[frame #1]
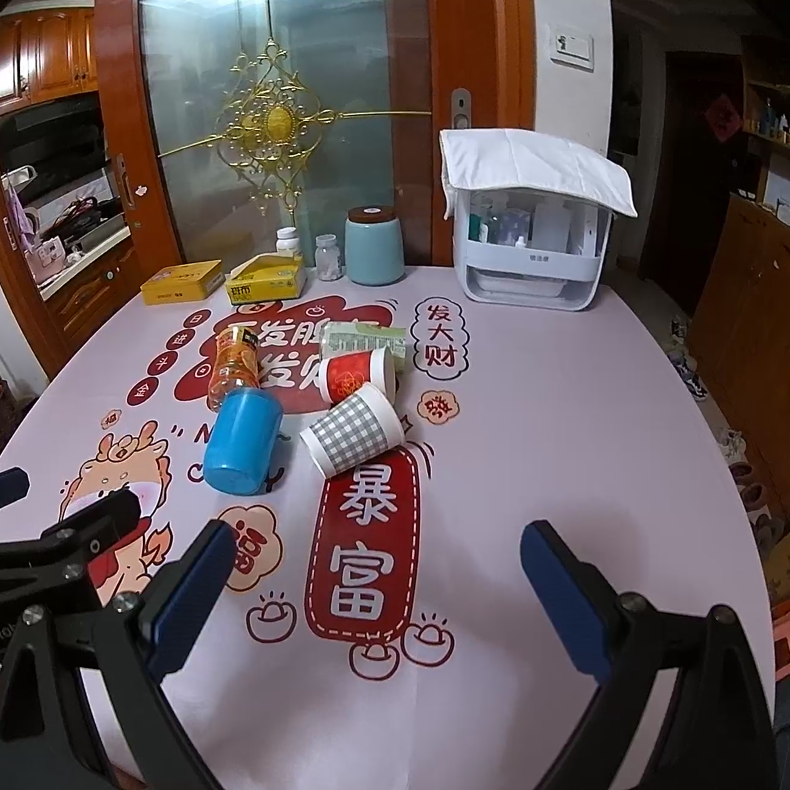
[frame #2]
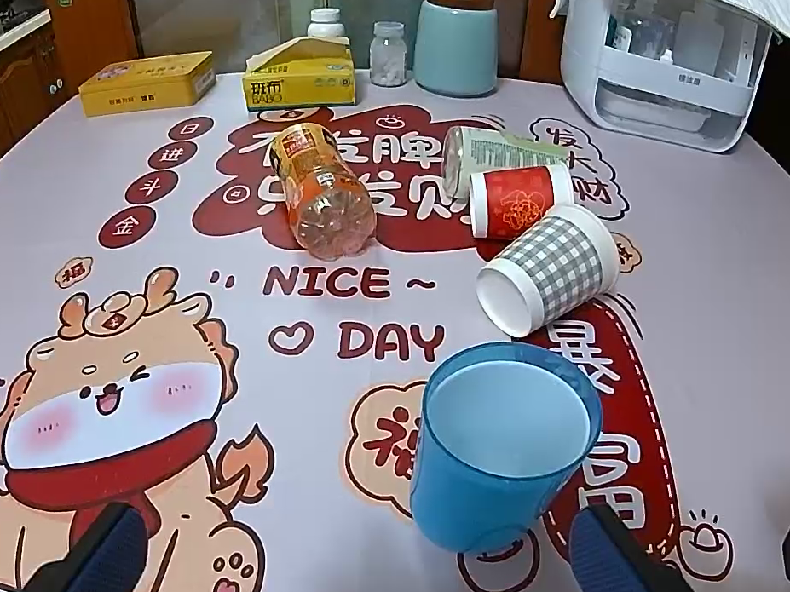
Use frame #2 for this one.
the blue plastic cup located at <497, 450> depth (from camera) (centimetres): 18.4
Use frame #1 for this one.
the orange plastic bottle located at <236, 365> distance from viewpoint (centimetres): 41.5
